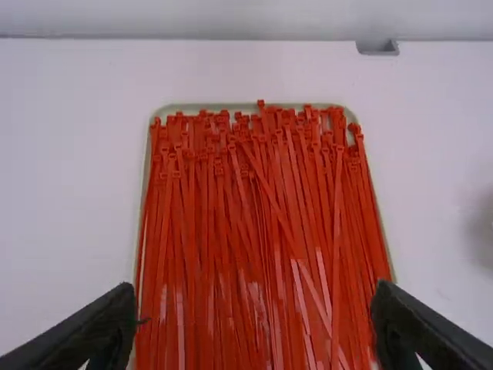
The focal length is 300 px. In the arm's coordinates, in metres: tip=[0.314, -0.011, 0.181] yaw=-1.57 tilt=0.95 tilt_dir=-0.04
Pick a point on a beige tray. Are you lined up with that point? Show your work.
Beige tray: pixel (145, 177)
Where the gripper would land if lowered vertically: (244, 329)
Error right in the image ≈ -0.113 m
Error up in the image ≈ 0.154 m
Image right, in the arm's axes = (cos(yaw), sin(yaw)) = (cos(-1.57), sin(-1.57)) = (0.001, -1.000)
Image up, in the arm's axes = (-sin(yaw), cos(yaw)) = (1.000, 0.001)
Move = error right × image right + error up × image up = -0.113 × (0.001, -1.000) + 0.154 × (1.000, 0.001) = (0.154, 0.113) m
Goal = tip + move = (0.314, -0.011) + (0.154, 0.113) = (0.468, 0.102) m
Distance to move = √(0.154² + 0.113²) = 0.191 m
Lined up (within 0.02 m)? 0.191 ≥ 0.02, so no
